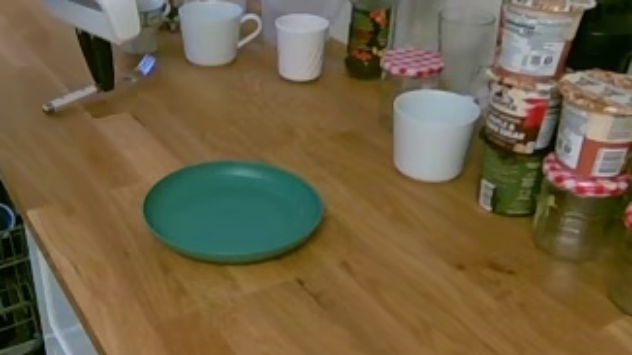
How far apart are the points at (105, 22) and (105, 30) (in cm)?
1.3
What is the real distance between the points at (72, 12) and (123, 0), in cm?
11.4
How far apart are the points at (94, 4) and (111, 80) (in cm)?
13.8
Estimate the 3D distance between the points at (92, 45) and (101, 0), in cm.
12.2
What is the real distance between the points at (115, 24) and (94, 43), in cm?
10.0
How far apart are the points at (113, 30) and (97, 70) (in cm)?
12.7
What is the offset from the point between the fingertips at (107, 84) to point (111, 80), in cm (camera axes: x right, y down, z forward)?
0.8, -0.4, -1.2
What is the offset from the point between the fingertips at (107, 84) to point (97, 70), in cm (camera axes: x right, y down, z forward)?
-1.0, -1.5, -2.5
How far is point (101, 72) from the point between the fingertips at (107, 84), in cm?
3.4
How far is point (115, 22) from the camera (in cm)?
95.7
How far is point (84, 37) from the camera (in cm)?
106.2
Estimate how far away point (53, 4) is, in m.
1.07
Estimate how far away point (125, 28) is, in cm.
96.8
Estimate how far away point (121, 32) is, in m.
0.97
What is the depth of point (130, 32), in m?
0.98
